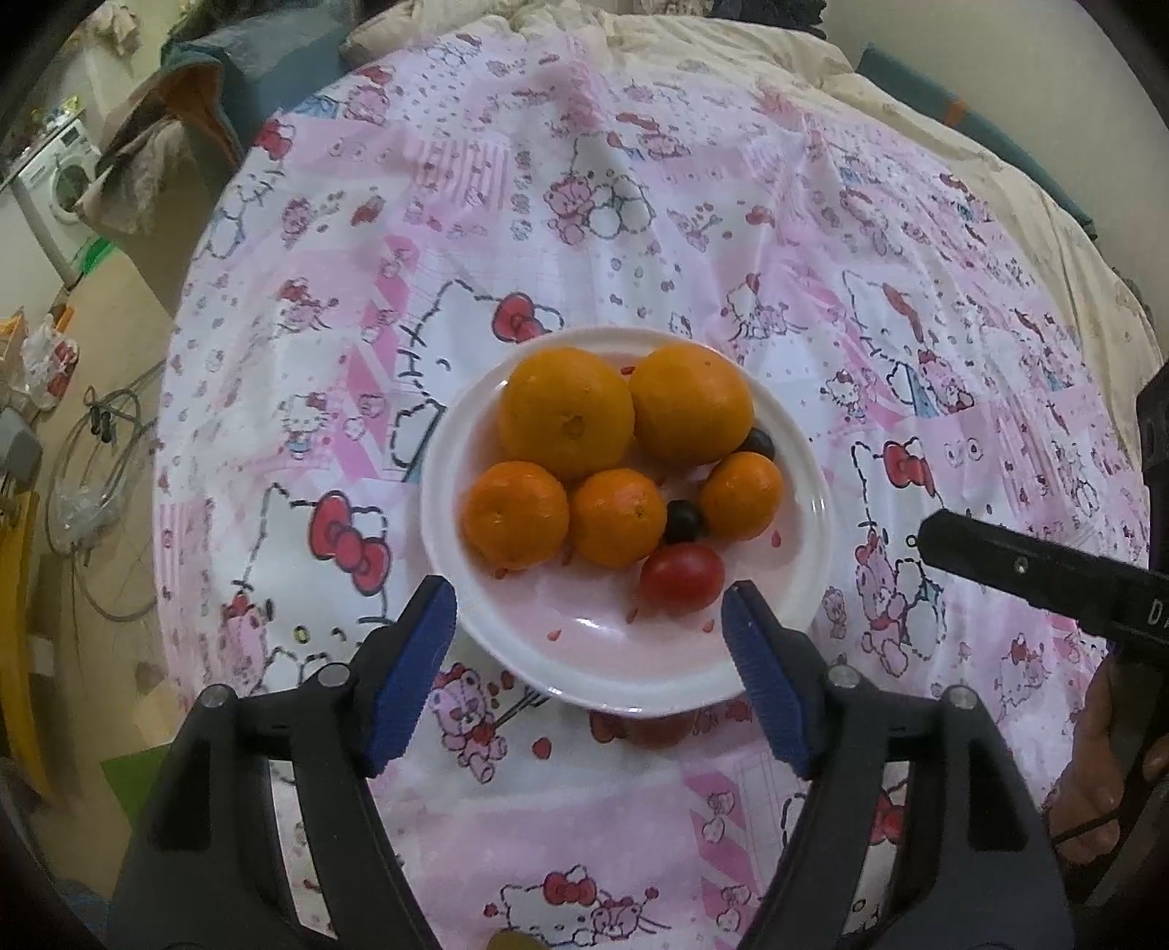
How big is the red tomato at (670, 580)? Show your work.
Real size ≈ 3.9 cm
Edge pixels: (639, 586), (725, 570)
Size in the image = √((725 - 639)² + (586 - 570)²) = 87 px
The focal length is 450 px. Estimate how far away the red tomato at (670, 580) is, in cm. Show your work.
Depth = focal length · real size / size in the image = 450 · 3.9 / 87 = 20.2 cm
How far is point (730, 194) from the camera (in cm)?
33.2
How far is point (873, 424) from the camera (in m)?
0.247
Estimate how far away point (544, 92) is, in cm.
35.6
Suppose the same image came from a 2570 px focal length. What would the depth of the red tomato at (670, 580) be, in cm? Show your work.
Depth = focal length · real size / size in the image = 2570 · 3.9 / 87 = 115.2 cm
